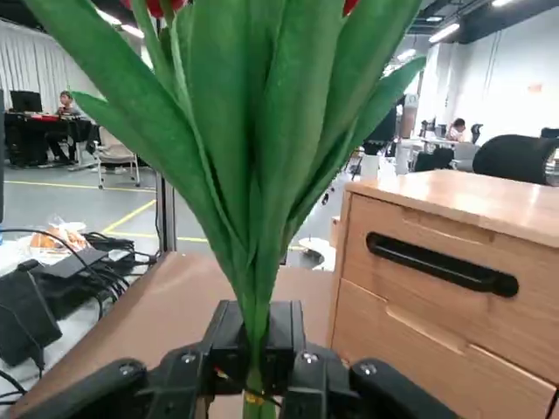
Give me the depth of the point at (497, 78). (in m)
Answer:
6.136m
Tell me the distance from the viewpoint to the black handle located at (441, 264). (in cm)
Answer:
41.6cm
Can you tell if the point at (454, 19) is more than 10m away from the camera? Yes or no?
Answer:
no
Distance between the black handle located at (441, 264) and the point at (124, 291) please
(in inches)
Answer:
27.0in
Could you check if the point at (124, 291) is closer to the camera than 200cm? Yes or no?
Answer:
yes
